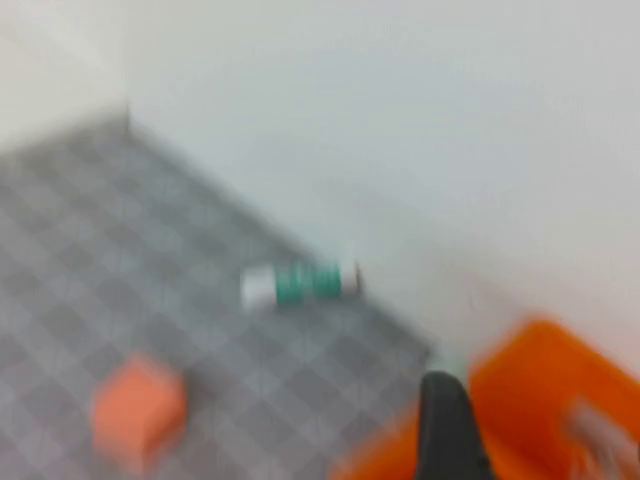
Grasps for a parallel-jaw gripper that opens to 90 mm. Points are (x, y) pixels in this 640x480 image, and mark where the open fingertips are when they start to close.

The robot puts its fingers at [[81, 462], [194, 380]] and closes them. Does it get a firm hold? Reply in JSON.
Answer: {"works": true}

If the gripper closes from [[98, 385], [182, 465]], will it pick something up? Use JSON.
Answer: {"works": true}

